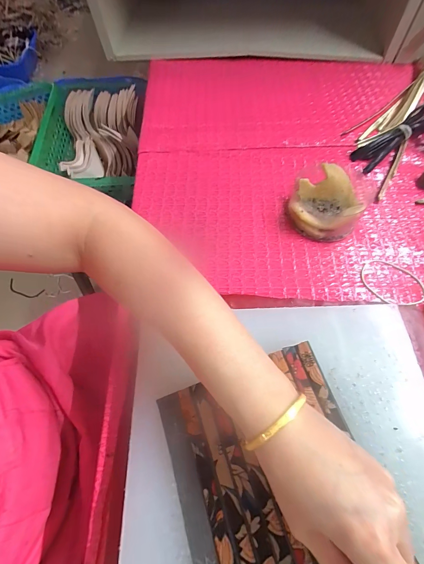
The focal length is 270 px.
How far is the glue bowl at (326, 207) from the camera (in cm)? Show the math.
Edge pixels: (286, 201), (367, 201)
Physical size ≈ 10.5 cm
Apparent size = 367 - 286 = 81 px
Depth = focal length × physical size / apparent size = 270 × 10.5 / 81 = 35.0 cm
